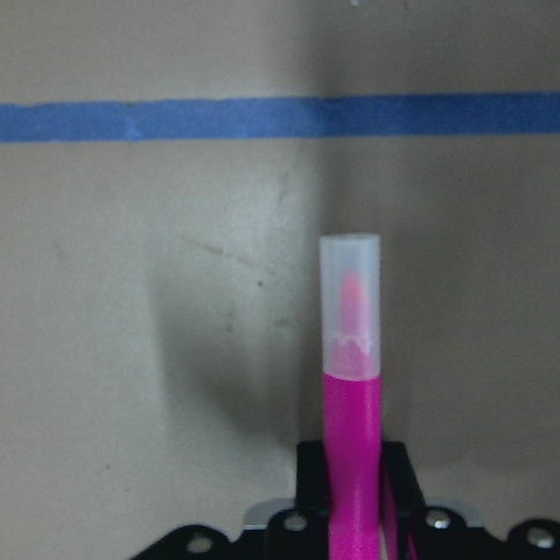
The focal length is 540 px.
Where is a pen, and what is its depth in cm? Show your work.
Position in the image: (350, 331)
Endpoints: (323, 397), (379, 396)
Span in pixels = √((379 - 323)² + (397 - 396)²) = 56 px
True span ≈ 1.4 cm
Depth = focal length × true span / span in pixels = 540 × 1.4 / 56 = 13.5 cm
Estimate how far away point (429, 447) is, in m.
0.154
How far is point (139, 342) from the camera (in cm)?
15.1
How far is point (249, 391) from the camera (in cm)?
15.2
